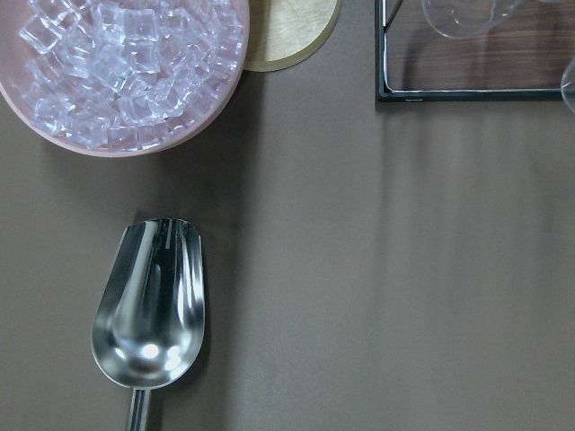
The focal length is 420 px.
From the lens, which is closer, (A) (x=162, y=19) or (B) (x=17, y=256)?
(A) (x=162, y=19)

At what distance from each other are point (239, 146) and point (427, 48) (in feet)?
0.657

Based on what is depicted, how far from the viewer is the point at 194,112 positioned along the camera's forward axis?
0.326m

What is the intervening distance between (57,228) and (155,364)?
0.162m

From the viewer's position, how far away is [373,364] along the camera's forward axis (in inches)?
15.44

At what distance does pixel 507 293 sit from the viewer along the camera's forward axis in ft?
1.280

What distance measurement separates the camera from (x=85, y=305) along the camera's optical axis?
0.399 meters

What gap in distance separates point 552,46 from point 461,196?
0.165m

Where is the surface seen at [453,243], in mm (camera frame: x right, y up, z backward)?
(155, -28, -392)

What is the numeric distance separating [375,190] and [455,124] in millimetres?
98

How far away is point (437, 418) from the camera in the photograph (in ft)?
1.279

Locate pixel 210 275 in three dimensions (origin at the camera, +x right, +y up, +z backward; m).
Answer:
(-0.075, -0.059, -0.398)

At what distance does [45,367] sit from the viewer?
0.399 metres

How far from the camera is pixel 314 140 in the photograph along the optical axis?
396mm

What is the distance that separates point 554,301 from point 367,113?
24.9 cm

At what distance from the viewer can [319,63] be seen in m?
0.397

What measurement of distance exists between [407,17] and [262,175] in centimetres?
20.2

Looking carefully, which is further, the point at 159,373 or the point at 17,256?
the point at 17,256

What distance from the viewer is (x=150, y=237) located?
1.258 feet

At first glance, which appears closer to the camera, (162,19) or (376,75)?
(162,19)

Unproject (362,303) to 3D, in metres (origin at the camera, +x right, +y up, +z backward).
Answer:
(0.070, -0.085, -0.393)
